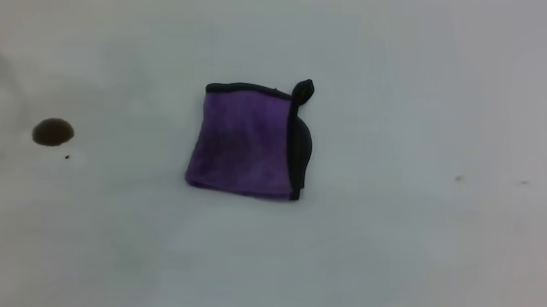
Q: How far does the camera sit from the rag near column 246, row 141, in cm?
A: around 58.0 cm
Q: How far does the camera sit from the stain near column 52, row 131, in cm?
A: around 59.6 cm
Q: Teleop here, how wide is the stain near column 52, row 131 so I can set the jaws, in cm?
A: around 4.1 cm
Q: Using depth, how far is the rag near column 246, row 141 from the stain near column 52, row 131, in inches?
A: around 7.5 in
